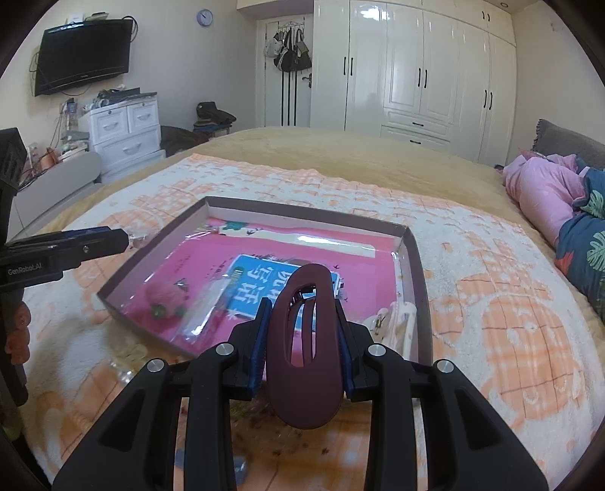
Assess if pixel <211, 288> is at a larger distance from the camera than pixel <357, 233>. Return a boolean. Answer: False
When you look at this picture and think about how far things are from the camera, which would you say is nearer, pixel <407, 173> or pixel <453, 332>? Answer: pixel <453, 332>
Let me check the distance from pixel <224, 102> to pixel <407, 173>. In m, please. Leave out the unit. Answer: 2.534
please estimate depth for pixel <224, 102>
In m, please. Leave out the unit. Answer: 2.265
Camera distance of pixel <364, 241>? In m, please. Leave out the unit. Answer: 0.302
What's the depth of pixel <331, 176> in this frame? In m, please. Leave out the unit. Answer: 0.541
